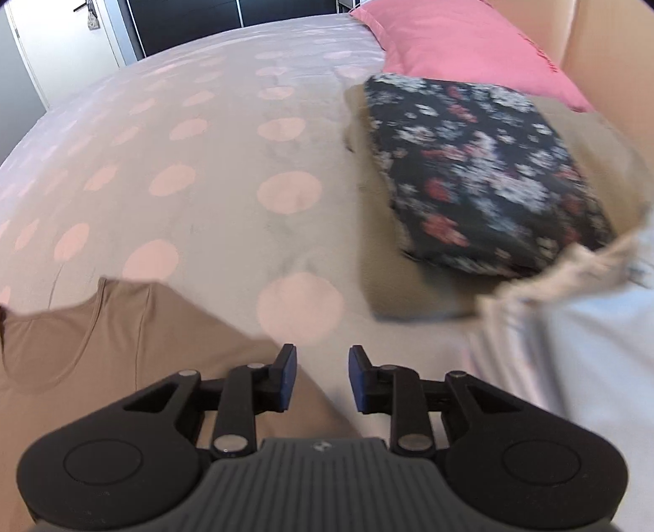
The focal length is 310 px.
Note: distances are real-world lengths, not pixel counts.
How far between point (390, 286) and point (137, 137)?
56.4cm

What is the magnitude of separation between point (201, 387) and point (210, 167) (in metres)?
0.387

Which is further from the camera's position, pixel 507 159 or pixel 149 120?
pixel 149 120

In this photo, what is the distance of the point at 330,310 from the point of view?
0.266 m

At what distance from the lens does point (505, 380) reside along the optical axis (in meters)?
0.153

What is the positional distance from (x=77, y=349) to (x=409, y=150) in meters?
0.378

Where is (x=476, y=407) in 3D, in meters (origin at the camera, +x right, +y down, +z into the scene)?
(0.037, 0.034, 0.065)

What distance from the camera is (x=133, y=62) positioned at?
160.2 centimetres

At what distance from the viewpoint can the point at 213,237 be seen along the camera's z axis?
1.069 feet

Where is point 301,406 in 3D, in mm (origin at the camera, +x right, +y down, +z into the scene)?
(-18, 103, 215)

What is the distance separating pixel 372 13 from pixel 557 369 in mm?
1051

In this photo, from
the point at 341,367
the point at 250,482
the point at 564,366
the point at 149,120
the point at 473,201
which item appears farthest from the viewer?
the point at 149,120

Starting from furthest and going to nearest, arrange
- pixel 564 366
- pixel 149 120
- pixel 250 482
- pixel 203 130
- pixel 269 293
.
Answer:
pixel 149 120 > pixel 203 130 > pixel 269 293 > pixel 564 366 > pixel 250 482

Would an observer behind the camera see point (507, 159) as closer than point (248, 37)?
Yes

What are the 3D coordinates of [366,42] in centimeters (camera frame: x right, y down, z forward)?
(11.3, -64.2, 72.8)

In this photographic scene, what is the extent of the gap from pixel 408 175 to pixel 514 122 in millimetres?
177

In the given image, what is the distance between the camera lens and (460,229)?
0.202m

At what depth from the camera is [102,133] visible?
1.809ft

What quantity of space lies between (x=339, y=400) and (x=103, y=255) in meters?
0.333

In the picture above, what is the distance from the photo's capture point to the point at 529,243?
0.203 m

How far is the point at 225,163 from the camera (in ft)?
1.326

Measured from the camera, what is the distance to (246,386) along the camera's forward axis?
7.9 centimetres
